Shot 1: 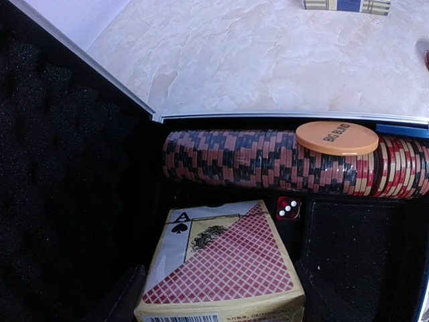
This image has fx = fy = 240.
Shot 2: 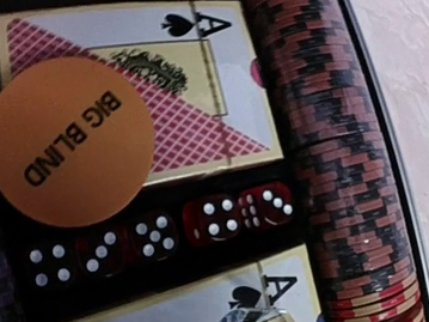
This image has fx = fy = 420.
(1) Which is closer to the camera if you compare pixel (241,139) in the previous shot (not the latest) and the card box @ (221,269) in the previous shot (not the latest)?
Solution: That's the card box @ (221,269) in the previous shot (not the latest).
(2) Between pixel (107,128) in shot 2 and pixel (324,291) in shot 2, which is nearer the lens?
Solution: Pixel (107,128) in shot 2 sits closer.
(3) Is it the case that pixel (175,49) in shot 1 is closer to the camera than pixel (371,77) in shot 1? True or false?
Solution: False
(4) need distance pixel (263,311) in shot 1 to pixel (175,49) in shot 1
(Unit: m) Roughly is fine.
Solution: roughly 0.25 m
